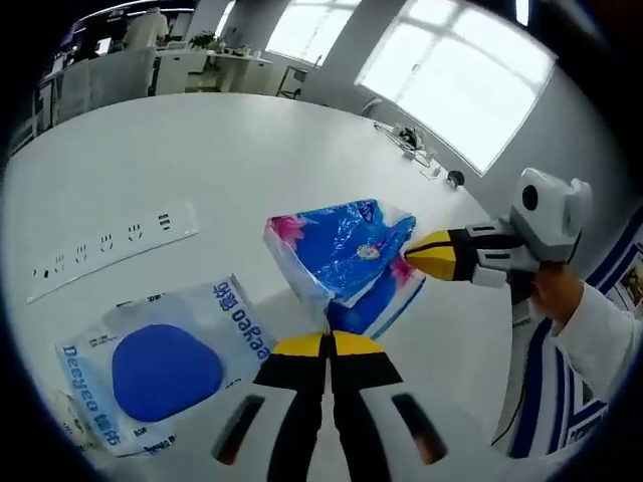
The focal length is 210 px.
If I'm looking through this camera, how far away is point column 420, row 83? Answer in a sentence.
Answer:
It's roughly 156.6 centimetres from the lens.
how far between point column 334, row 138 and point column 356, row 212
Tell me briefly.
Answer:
Looks like 52.3 centimetres.
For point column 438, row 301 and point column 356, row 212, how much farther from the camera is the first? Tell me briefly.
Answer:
Something like 14.0 centimetres.
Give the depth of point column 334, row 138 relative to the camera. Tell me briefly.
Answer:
Somewhere near 61.3 centimetres.
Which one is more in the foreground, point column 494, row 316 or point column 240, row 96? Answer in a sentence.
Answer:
It looks like point column 494, row 316 is nearer.
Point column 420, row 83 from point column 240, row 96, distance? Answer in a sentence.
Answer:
I'd say 191.5 centimetres.
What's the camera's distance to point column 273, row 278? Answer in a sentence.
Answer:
It's 22.2 centimetres away.
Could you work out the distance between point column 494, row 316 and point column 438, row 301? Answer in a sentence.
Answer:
I get 25.2 centimetres.
